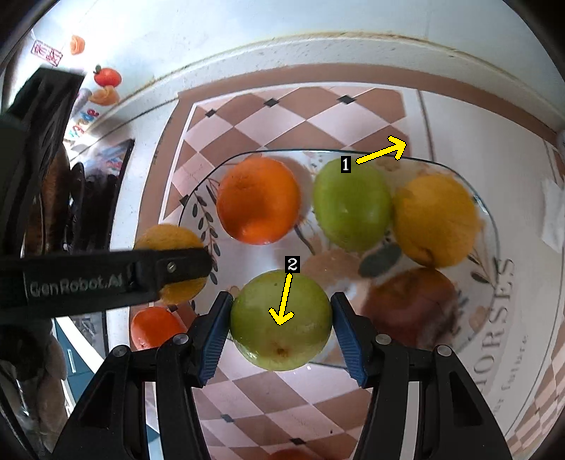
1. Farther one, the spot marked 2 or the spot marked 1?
spot marked 1
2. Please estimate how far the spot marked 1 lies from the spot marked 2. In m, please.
0.184
